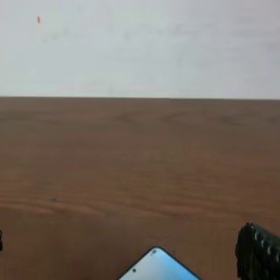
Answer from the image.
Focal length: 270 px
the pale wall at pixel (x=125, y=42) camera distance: 55.6cm
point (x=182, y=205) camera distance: 33.6cm
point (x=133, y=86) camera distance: 60.3cm
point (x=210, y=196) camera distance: 35.0cm
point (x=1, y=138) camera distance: 45.3cm
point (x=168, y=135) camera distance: 47.5cm
